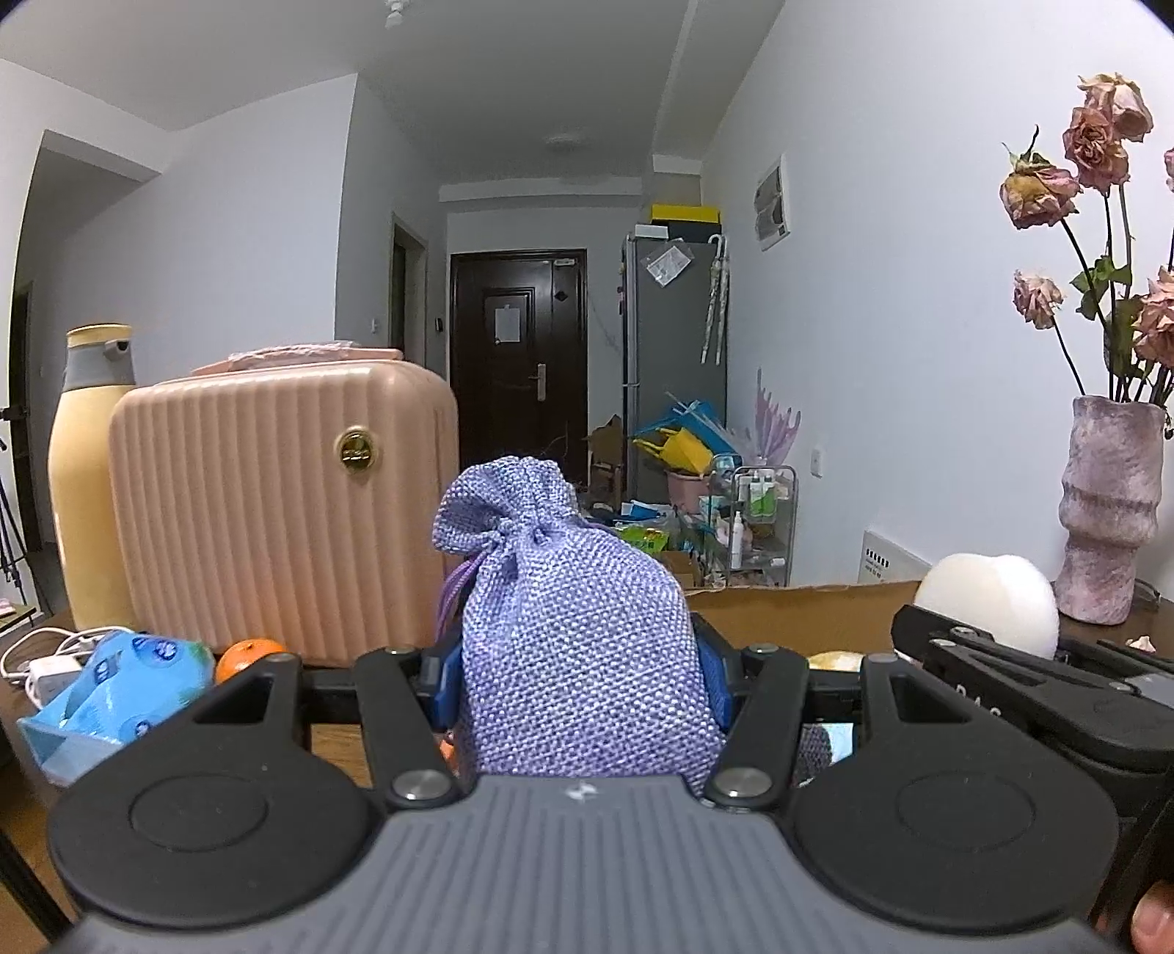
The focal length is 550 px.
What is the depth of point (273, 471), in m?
0.34
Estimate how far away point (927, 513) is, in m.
1.10
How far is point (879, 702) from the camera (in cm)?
7.7
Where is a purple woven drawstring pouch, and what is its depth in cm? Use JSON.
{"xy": [580, 664], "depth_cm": 10.6}
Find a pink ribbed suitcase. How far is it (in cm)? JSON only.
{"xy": [279, 481], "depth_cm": 34.6}
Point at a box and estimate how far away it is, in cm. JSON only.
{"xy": [808, 621], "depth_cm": 40.0}
